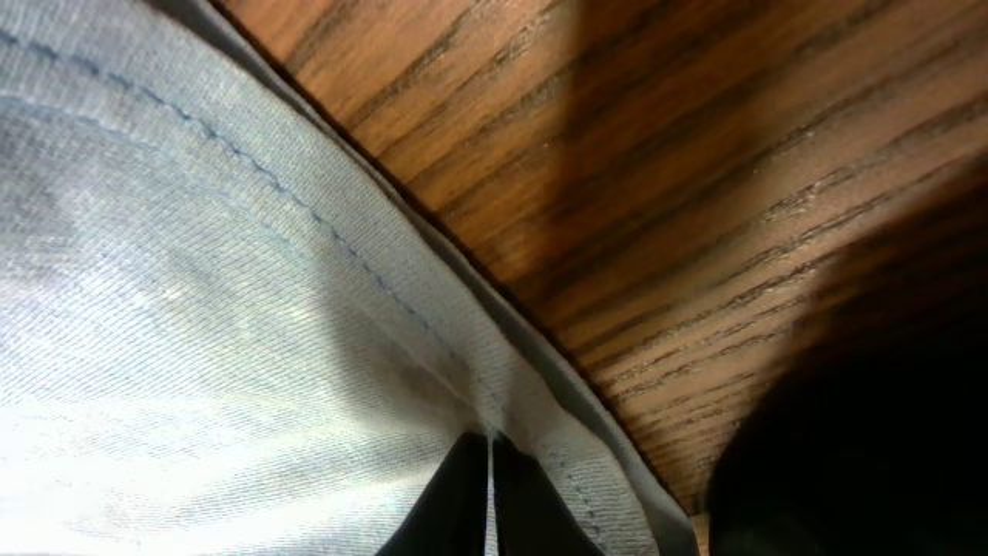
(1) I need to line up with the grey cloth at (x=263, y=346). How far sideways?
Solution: Left 0.039 m.
